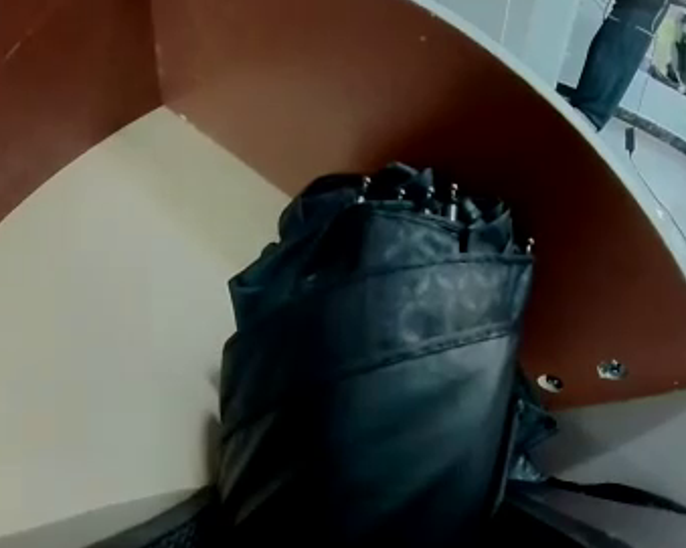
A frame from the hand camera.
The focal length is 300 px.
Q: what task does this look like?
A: Handling a folded item, maybe picking or placing it
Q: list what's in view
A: A folded black umbrella, brown panels with a cream surface, a couple of metal screws, and part of a person's leg in the background.
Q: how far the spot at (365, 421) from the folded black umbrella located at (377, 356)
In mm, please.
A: 17
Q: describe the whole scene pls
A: A dark folded umbrella fills the middle of the view, with its metal rib tips showing at the top end. Behind it are reddish-brown panels and a cream surface, with a couple of screws at the lower right. Past the curved edge at the upper right there's a light floor and someone's leg in dark trousers.
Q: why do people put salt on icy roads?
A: Salt lowers the freezing point of water, so the ice melts.
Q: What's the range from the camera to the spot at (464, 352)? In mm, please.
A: 74
